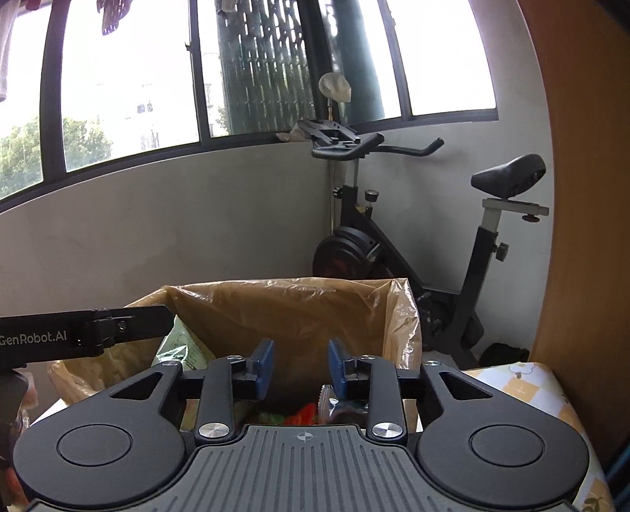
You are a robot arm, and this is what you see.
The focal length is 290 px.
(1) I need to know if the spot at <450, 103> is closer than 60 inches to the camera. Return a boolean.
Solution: true
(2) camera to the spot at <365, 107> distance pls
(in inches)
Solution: That's 57.9 inches.
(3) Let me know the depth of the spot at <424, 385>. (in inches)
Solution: Somewhere near 3.2 inches.
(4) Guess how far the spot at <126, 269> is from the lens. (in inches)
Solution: Depth: 40.1 inches.
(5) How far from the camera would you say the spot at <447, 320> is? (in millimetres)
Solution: The spot at <447, 320> sits about 936 millimetres away.
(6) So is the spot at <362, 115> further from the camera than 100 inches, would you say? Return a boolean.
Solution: false
